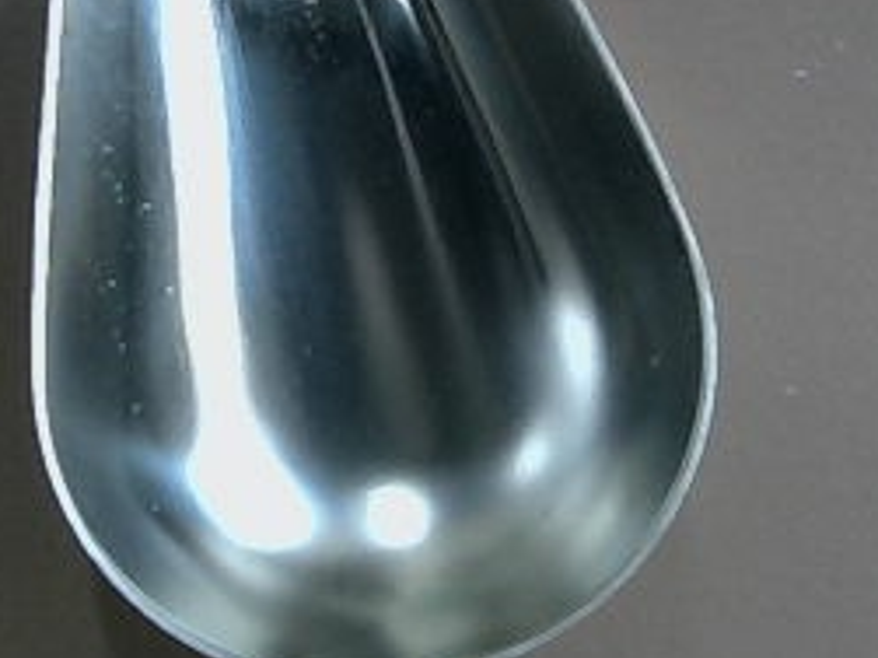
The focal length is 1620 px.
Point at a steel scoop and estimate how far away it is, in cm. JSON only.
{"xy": [372, 299], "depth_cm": 25.7}
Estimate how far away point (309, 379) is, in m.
0.25
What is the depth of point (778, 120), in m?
0.28
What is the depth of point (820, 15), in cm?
28.0
